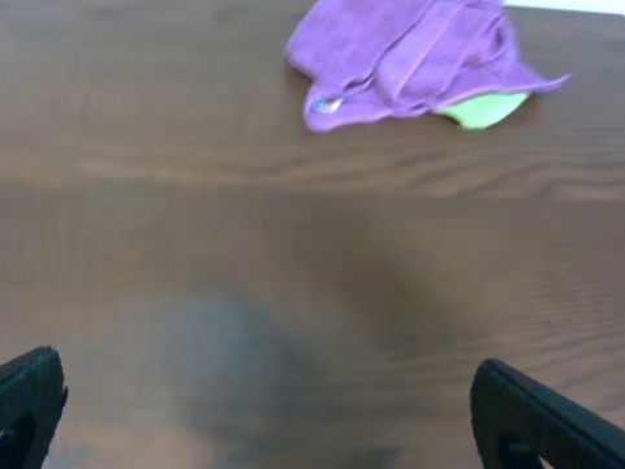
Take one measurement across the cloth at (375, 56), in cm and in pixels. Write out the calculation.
Actual size ≈ 20.8 cm
Edges: (298, 69), (513, 34)
Apparent size = √((513 − 298)² + (69 − 34)²) = 218 px
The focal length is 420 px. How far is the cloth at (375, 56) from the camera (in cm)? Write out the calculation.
Depth = focal length × actual size / apparent size = 420 × 20.8 / 218 = 40.1 cm
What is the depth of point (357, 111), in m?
0.377
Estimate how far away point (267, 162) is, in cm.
34.0
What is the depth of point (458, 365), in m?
0.252
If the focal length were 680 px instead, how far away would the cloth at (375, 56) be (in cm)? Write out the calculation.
Depth = focal length × actual size / apparent size = 680 × 20.8 / 218 = 64.9 cm
